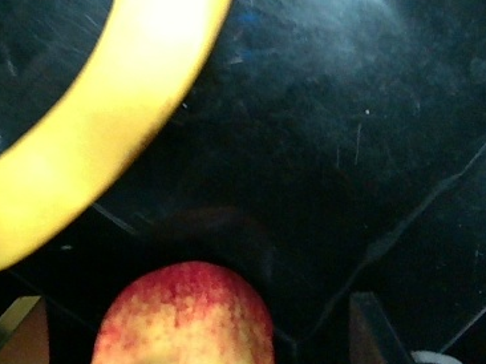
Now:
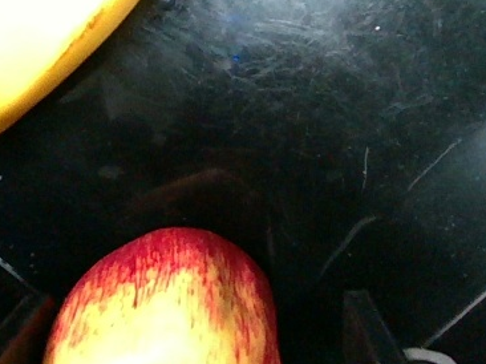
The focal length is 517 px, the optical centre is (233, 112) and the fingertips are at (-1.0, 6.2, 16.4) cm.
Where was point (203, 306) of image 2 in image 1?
[231, 338]
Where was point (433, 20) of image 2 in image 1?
[412, 103]
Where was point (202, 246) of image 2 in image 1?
[230, 286]
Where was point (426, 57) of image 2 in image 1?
[409, 132]
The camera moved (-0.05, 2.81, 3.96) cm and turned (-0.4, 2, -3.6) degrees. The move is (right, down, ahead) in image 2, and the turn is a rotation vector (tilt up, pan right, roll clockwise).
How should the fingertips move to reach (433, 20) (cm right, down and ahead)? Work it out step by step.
In image 1: (412, 103)
Lens distortion: small
Without the rotation = (412, 103) rotated by (0.4, -2, 3.6) degrees = (392, 110)
Shift in y = 110 − 20 = 90 px
Pixels from centre = 110 − 112 = -2 px
Depth = (focal length × move down − pixels from centre × move ahead) ÷ shift = (517 × 2.81 − (-2) × 3.96) ÷ 90 = (1452.77 − (-7.92)) ÷ 90 = 1460.69 ÷ 90 = 16.2 cm
Right of the camera = (x − centre x) × depth ÷ focal length = (433 − 233) × 16.2 ÷ 517 = 6.3 cm
Down from the camera = (y − centre y) × depth ÷ focal length = (20 − 112) × 16.2 ÷ 517 = -2.9 cm
From the fingertips = (right, down, depth) − fingertips = (6.3, -2.9, 16.2) − (-1.0, 6.2, 16.4) = (7.3, -9.1, -0.2) cm
Would the fingertips close on that exact spot? no
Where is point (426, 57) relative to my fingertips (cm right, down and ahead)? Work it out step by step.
In image 1: (409, 132)
Lens distortion: small
Without the rotation = (409, 132) rotated by (0.4, -2, 3.6) degrees = (388, 139)
Shift in y = 139 − 57 = 82 px
Pixels from centre = 139 − 112 = 27 px
Depth = (focal length × move down − pixels from centre × move ahead) ÷ shift = (517 × 2.81 − 27 × 3.96) ÷ 82 = (1452.77 − 106.92) ÷ 82 = 1345.85 ÷ 82 = 16.4 cm
Right of the camera = (x − centre x) × depth ÷ focal length = (426 − 233) × 16.4 ÷ 517 = 6.1 cm
Down from the camera = (y − centre y) × depth ÷ focal length = (57 − 112) × 16.4 ÷ 517 = -1.7 cm
From the fingertips = (right, down, depth) − fingertips = (6.1, -1.7, 16.4) − (-1.0, 6.2, 16.4) = (7.1, -7.9, 0.0) cm
Would the fingertips close on that exact spot? no
